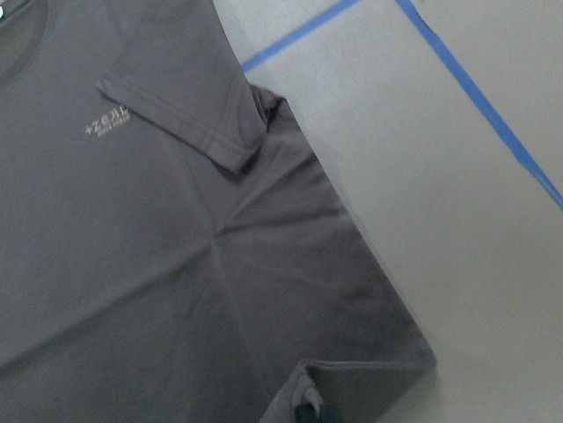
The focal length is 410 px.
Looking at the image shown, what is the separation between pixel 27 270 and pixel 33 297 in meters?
0.025

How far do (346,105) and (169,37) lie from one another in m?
0.179

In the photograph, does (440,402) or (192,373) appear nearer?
(440,402)

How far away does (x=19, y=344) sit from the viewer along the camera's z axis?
0.342 meters

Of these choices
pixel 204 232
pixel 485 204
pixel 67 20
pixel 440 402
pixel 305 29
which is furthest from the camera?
pixel 67 20

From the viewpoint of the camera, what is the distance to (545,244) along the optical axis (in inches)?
11.41

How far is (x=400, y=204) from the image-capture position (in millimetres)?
316

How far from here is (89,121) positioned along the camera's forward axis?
0.385 metres

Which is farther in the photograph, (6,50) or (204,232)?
(6,50)

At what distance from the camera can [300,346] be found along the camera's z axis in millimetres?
295

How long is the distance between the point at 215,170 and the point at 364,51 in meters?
0.163

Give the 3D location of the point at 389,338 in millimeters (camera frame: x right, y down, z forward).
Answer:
(76, 92, 292)

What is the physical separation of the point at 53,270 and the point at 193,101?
0.193 metres

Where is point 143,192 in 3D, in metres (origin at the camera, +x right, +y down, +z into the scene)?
(-0.121, -0.015, 0.354)

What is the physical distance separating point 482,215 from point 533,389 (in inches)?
4.82

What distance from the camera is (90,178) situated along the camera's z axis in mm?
371

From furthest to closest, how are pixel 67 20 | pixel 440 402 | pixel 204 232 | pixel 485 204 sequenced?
1. pixel 67 20
2. pixel 204 232
3. pixel 485 204
4. pixel 440 402

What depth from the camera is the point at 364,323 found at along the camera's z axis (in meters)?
0.295

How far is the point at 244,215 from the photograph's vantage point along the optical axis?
0.329 m

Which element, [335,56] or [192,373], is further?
[335,56]

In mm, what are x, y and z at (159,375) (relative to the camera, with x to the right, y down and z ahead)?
(-96, 129, 317)

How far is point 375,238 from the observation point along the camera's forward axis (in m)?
0.314

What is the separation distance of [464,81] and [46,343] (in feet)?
1.319
